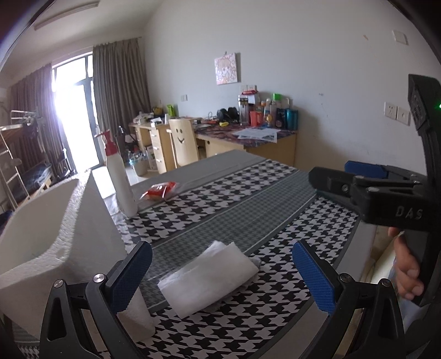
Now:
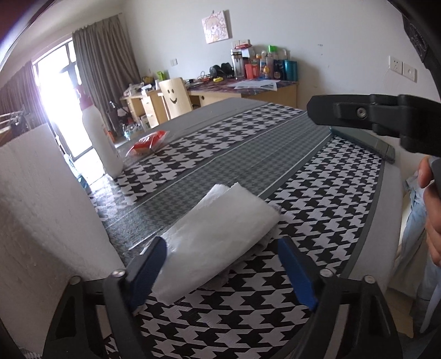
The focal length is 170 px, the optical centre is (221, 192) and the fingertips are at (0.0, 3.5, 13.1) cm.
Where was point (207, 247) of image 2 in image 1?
[207, 284]
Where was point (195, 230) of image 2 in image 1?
[199, 272]
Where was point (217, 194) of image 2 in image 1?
[217, 249]
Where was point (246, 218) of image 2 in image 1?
[235, 268]
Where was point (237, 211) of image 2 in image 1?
[230, 262]
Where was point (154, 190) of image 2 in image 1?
[166, 237]
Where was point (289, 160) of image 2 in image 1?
[275, 221]
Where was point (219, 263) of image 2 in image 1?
[214, 296]
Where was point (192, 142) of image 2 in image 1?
[198, 197]
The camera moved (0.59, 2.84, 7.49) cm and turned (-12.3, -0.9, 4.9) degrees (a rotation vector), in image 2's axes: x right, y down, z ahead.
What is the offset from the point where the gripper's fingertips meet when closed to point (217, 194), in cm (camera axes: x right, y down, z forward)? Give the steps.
In image 1: (217, 249)
Lens distortion: too large to triangulate
Estimated depth ≈ 17.3 cm
Right of the camera = (x − centre x) × depth / focal length = (217 − 221) × 17.3 / 170 = -0.4 cm
Down from the camera = (y − centre y) × depth / focal length = (194 − 192) × 17.3 / 170 = 0.2 cm
From the fingertips = (right, down, depth) − fingertips = (-0.4, 0.2, 17.3) − (0.0, 3.5, 13.1) = (-0.4, -3.3, 4.2) cm
Is that point where the fingertips would close? no
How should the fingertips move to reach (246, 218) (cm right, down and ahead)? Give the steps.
In image 1: (235, 268)
Lens distortion: small
Without the rotation = (235, 268) rotated by (12.3, 0.9, -4.9) degrees = (241, 226)
Disparity in y = 226 − 218 = 8 px, too small to triangulate
Estimated depth ≈ 13.2 cm
Right of the camera = (x − centre x) × depth / focal length = (246 − 221) × 13.2 / 170 = 1.9 cm
Down from the camera = (y − centre y) × depth / focal length = (218 − 192) × 13.2 / 170 = 2.0 cm
From the fingertips = (right, down, depth) − fingertips = (1.9, 2.0, 13.2) − (0.0, 3.5, 13.1) = (1.9, -1.5, 0.1) cm
Is that point where the fingertips would close? maybe
